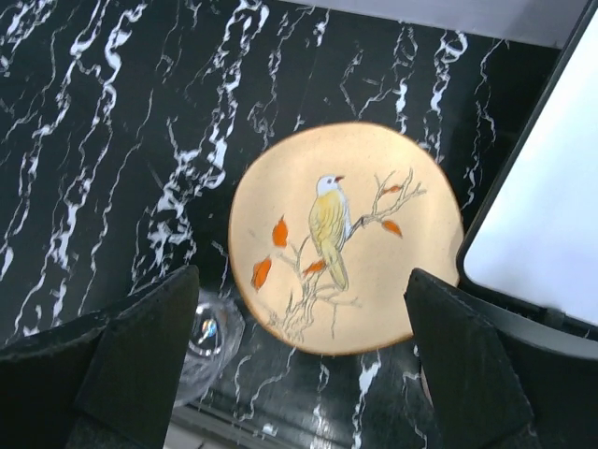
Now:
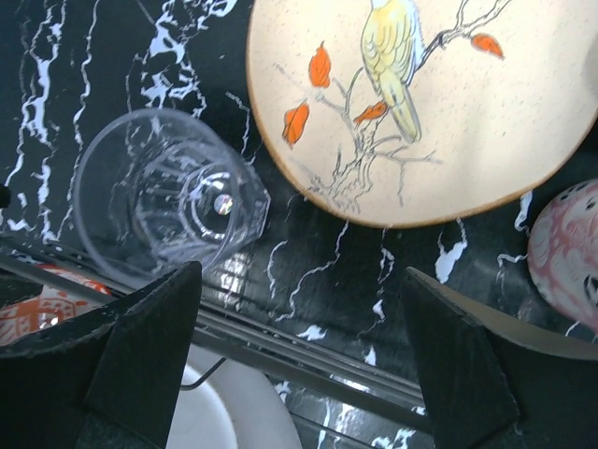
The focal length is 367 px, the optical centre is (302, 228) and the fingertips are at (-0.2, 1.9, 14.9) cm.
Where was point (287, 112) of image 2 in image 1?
[255, 264]
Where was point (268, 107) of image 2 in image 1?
[242, 260]
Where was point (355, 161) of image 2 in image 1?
[302, 302]
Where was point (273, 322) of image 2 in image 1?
[237, 420]
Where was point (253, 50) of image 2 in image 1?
[235, 218]
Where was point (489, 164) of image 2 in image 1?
[393, 310]
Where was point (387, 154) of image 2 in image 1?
[324, 298]
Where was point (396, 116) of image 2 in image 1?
[332, 271]
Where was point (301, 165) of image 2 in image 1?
[263, 303]
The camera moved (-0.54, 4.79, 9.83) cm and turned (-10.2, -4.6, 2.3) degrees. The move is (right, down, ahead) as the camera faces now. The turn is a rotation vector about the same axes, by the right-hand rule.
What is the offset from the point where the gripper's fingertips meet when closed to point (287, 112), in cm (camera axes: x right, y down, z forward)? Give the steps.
In image 1: (255, 264)
Lens distortion: small
Corrected for the turn = (255, 264) rotated by (10.2, 4.6, -2.3) degrees = (285, 200)
Disparity in y = 200 − 112 = 88 px
Pixels from centre = 200 − 228 = -28 px
Depth = (focal length × move down − pixels from centre × move ahead) / disparity = (367 × 4.79 − (-28) × 9.83) / 88 = (1757.93 − (-275.24)) / 88 = 2033.17 / 88 = 23.1 cm
Right of the camera = (x − centre x) × depth / focal length = (287 − 302) × 23.1 / 367 = -0.9 cm
Down from the camera = (y − centre y) × depth / focal length = (112 − 228) × 23.1 / 367 = -7.3 cm
From the fingertips = (right, down, depth) − fingertips = (-0.9, -7.3, 23.1) − (-0.2, 1.9, 14.9) = (-0.7, -9.2, 8.2) cm
Between the fingers? no
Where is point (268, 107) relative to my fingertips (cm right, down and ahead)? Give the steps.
In image 1: (242, 260)
Lens distortion: small
Corrected for the turn = (242, 260) rotated by (10.2, 4.6, -2.3) degrees = (272, 196)
Disparity in y = 196 − 107 = 89 px
Pixels from centre = 196 − 228 = -32 px
Depth = (focal length × move down − pixels from centre × move ahead) / disparity = (367 × 4.79 − (-32) × 9.83) / 89 = (1757.93 − (-314.56)) / 89 = 2072.49 / 89 = 23.3 cm
Right of the camera = (x − centre x) × depth / focal length = (268 − 302) × 23.3 / 367 = -2.2 cm
Down from the camera = (y − centre y) × depth / focal length = (107 − 228) × 23.3 / 367 = -7.7 cm
From the fingertips = (right, down, depth) − fingertips = (-2.2, -7.7, 23.3) − (-0.2, 1.9, 14.9) = (-2.0, -9.6, 8.4) cm
Between the fingers? no
